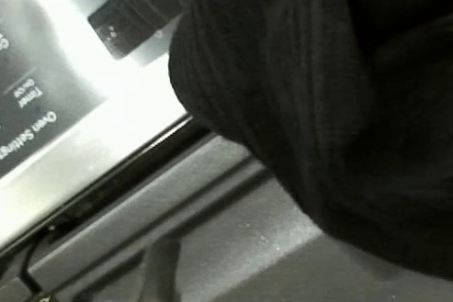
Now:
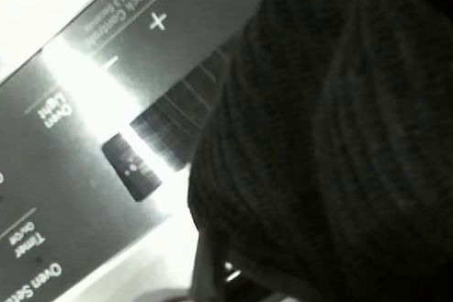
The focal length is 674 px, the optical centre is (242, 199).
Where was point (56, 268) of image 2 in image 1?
[52, 115]
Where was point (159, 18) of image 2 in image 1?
out of view
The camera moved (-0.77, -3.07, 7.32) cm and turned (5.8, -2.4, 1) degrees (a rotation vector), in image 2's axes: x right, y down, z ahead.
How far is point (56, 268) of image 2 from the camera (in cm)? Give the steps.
In image 1: (52, 115)
Lens distortion: small
Corrected for the turn = (52, 115) rotated by (-5.8, 2.4, -1) degrees = (83, 187)
Disparity in y = 187 - 268 = -81 px
Pixels from centre = 187 - 199 = -12 px
Depth = (focal length × move down - pixels from centre × move ahead) / disparity = (674 × (-3.07) - (-12) × 7.32) / (-81) = (-2069.18 - (-87.84)) / (-81) = -1981.34 / (-81) = 24.5 cm
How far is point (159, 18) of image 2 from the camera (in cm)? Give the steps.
In image 1: out of view, so can't triangulate
Depth by eye ≈ 23.1 cm
